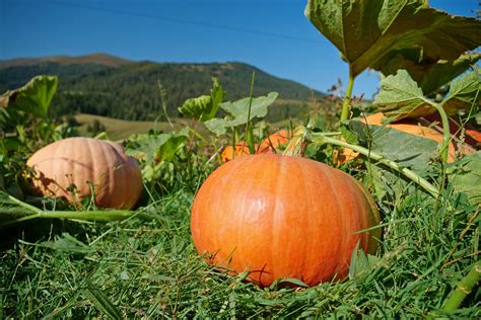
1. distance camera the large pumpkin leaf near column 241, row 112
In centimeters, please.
around 141.6 centimeters
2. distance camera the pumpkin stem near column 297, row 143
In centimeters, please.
around 125.3 centimeters
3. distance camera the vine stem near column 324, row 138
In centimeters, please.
around 127.3 centimeters
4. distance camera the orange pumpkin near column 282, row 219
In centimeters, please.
around 108.3 centimeters
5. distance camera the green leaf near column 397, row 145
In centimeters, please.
around 124.8 centimeters
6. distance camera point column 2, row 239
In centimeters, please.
around 138.1 centimeters
